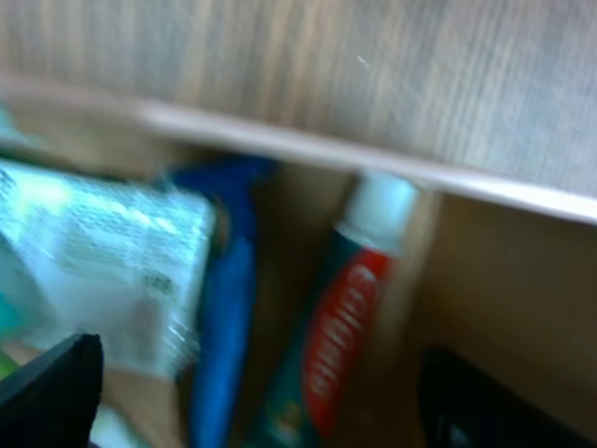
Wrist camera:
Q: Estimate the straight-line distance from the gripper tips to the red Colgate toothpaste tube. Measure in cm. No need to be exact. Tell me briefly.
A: Looks like 6 cm.
